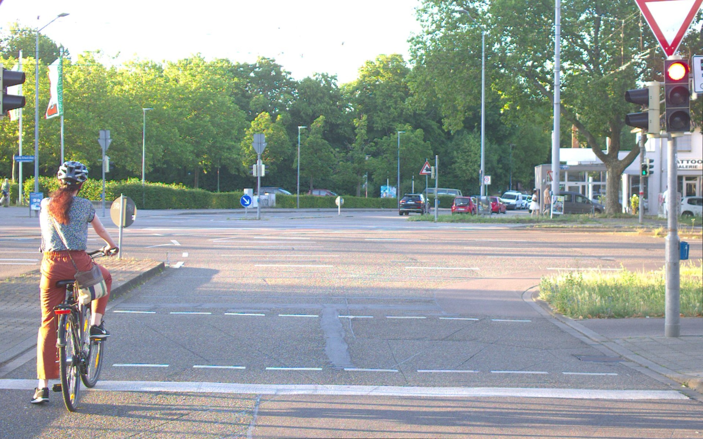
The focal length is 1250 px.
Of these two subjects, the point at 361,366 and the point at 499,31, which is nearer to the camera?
the point at 361,366

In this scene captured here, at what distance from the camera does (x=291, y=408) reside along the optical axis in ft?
30.9

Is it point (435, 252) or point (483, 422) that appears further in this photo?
point (435, 252)

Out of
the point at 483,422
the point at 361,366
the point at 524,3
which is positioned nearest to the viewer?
the point at 483,422

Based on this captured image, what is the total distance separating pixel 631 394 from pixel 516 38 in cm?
5514

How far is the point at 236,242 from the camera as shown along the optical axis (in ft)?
105

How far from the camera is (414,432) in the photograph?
8.44 meters

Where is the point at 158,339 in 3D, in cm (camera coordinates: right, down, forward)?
(-201, 130, 1323)

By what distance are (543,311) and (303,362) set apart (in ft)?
20.8

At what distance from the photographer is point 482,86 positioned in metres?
66.6

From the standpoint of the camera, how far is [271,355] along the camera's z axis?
12.4m

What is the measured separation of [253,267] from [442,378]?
44.3 feet

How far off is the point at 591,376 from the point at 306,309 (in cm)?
589

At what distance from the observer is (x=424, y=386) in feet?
34.9

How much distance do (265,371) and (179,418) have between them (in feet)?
8.77

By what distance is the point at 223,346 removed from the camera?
12.9 meters

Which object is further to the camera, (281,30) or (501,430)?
(281,30)

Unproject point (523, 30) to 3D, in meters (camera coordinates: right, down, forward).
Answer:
(8.91, -9.35, 64.05)

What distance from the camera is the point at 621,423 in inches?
351

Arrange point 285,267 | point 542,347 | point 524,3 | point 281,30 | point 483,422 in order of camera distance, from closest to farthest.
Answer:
point 483,422 → point 542,347 → point 285,267 → point 281,30 → point 524,3

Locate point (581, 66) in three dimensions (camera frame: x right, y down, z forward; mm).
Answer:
(13770, -8786, 74423)

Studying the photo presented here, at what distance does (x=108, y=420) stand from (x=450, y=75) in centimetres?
6126

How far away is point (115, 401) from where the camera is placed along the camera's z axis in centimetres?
939
